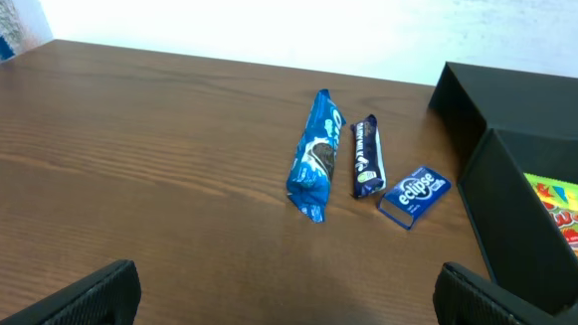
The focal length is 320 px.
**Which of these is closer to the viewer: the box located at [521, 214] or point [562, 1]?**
The box located at [521, 214]

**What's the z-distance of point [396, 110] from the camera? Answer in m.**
0.502 m

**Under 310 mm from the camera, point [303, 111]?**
No

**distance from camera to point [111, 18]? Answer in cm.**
61.8 cm

